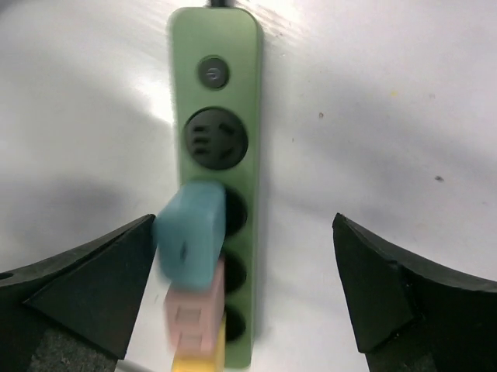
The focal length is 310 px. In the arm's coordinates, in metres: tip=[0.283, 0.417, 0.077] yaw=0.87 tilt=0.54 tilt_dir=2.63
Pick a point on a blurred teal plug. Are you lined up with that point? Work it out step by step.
Blurred teal plug: pixel (189, 232)
Where the gripper would land: (252, 196)
Offset right in the picture ≈ -0.024 m
Offset up in the picture ≈ -0.002 m
Picture right, in the arm's axes = (cos(yaw), sin(yaw)) = (cos(0.87), sin(0.87)) = (0.645, 0.764)
Picture up, in the arm's axes = (-sin(yaw), cos(yaw)) = (-0.764, 0.645)
Move = offset right × picture right + offset up × picture up = -0.024 × (0.645, 0.764) + (-0.002) × (-0.764, 0.645) = (-0.014, -0.020) m
Goal = tip + move = (0.283, 0.417) + (-0.014, -0.020) = (0.269, 0.397) m
Length of the move = √((-0.014)² + (-0.020)²) = 0.024 m
Lined up (within 0.02 m)? 0.024 ≥ 0.02, so no
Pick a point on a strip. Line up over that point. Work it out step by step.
Strip: pixel (248, 93)
Where the gripper would land: (252, 196)
Offset right in the picture ≈ -0.001 m
Offset up in the picture ≈ 0.059 m
Picture right, in the arm's axes = (cos(yaw), sin(yaw)) = (cos(0.87), sin(0.87)) = (0.645, 0.764)
Picture up, in the arm's axes = (-sin(yaw), cos(yaw)) = (-0.764, 0.645)
Move = offset right × picture right + offset up × picture up = -0.001 × (0.645, 0.764) + 0.059 × (-0.764, 0.645) = (-0.046, 0.037) m
Goal = tip + move = (0.283, 0.417) + (-0.046, 0.037) = (0.237, 0.454) m
Length of the move = √((-0.046)² + 0.037²) = 0.059 m
Lined up to begin with (within 0.02 m)? 0.059 ≥ 0.02, so no
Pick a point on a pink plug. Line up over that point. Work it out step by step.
Pink plug: pixel (194, 318)
Where the gripper would land: (252, 196)
Offset right in the picture ≈ -0.023 m
Offset up in the picture ≈ -0.050 m
Picture right, in the arm's axes = (cos(yaw), sin(yaw)) = (cos(0.87), sin(0.87)) = (0.645, 0.764)
Picture up, in the arm's axes = (-sin(yaw), cos(yaw)) = (-0.764, 0.645)
Move = offset right × picture right + offset up × picture up = -0.023 × (0.645, 0.764) + (-0.050) × (-0.764, 0.645) = (0.023, -0.050) m
Goal = tip + move = (0.283, 0.417) + (0.023, -0.050) = (0.306, 0.367) m
Length of the move = √(0.023² + (-0.050)²) = 0.055 m
Lined up to begin with (within 0.02 m)? 0.055 ≥ 0.02, so no
